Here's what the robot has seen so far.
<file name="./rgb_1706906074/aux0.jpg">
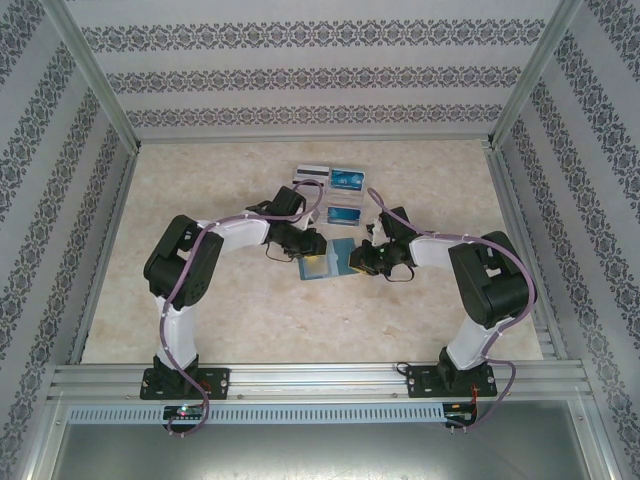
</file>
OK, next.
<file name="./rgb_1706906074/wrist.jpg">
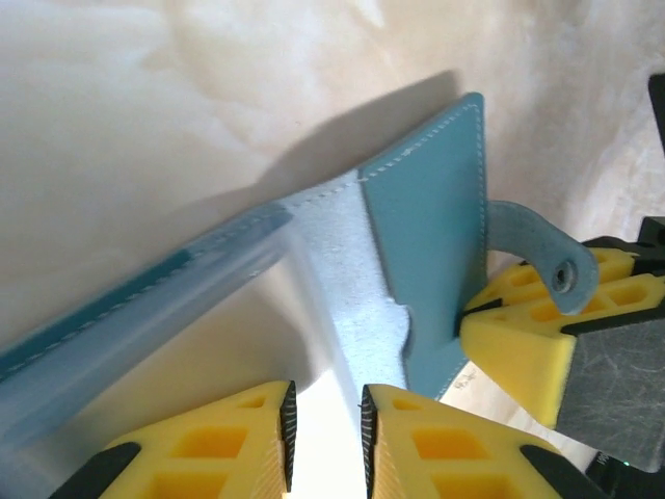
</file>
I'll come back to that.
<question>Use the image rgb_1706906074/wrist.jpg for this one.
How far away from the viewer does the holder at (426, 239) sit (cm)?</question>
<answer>12.7 cm</answer>
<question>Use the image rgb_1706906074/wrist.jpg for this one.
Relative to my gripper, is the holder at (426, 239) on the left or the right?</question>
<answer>right</answer>
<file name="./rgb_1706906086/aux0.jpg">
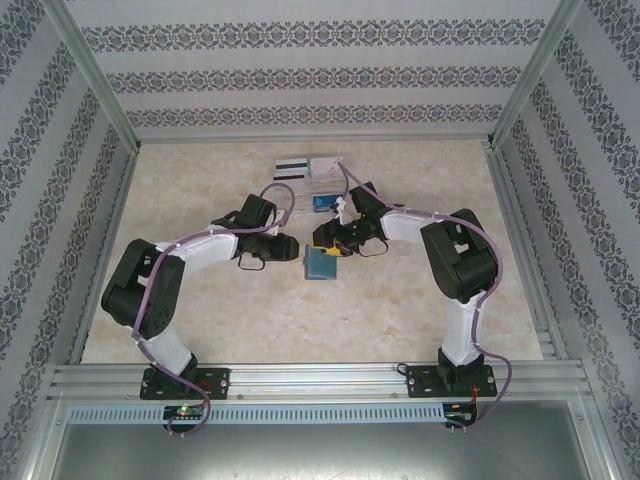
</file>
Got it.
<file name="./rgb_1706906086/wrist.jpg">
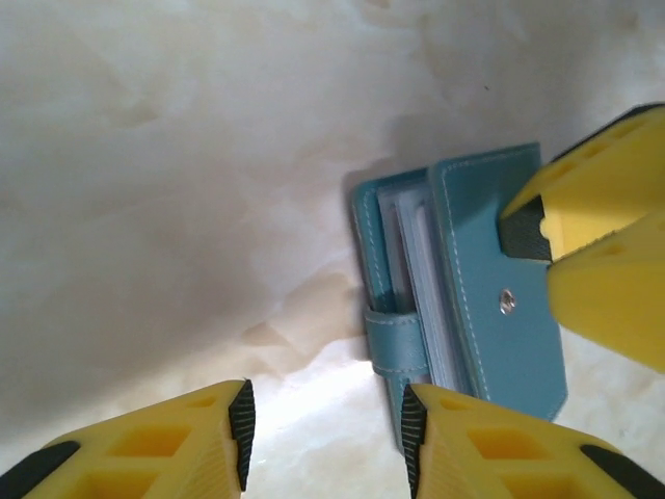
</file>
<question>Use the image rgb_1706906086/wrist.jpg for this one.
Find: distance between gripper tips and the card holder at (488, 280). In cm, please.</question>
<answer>7.1 cm</answer>
